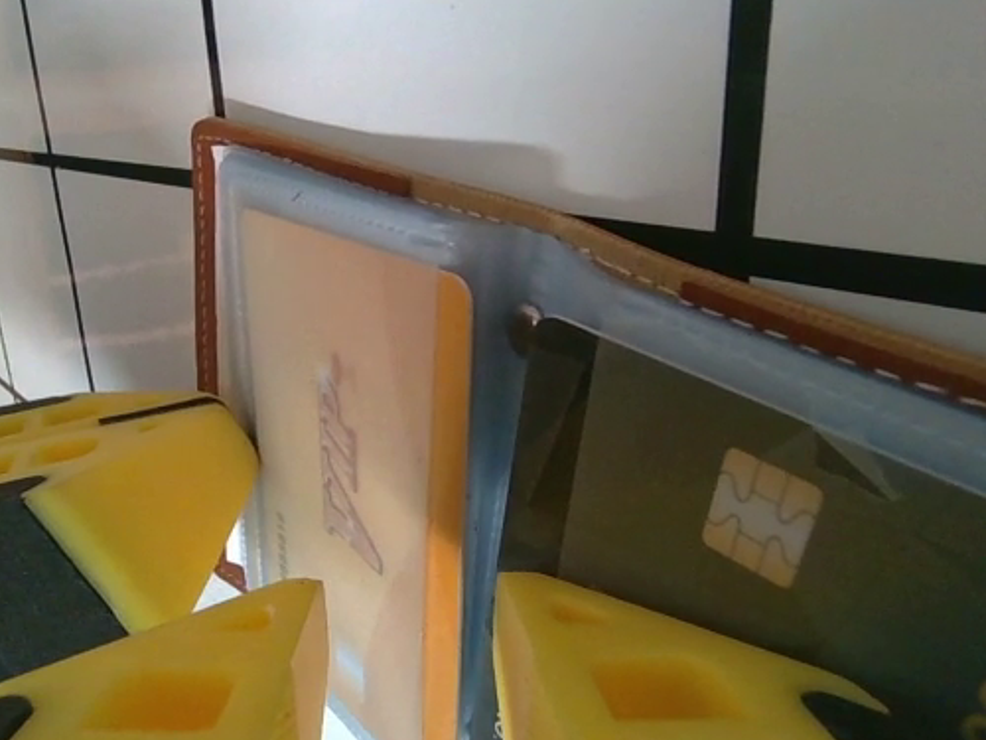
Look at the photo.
How far are the gripper fingertips from the dark chip card at (710, 498)?
A: 2.3 cm B: 3.9 cm
-> B: 3.9 cm
